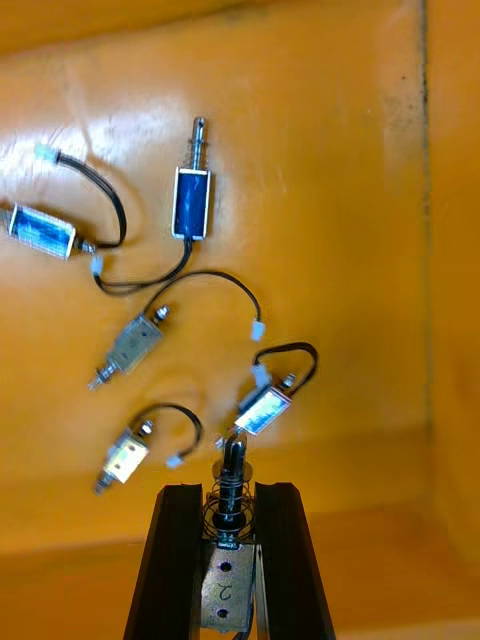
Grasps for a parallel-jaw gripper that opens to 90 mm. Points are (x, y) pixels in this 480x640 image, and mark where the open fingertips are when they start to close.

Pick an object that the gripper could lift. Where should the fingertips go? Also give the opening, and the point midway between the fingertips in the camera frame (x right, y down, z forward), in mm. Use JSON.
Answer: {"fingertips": [[94, 328], [148, 375]], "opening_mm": 37, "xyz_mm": [-56, 22, 204]}

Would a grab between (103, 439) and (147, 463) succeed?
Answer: Yes

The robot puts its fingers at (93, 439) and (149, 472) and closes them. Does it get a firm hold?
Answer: Yes

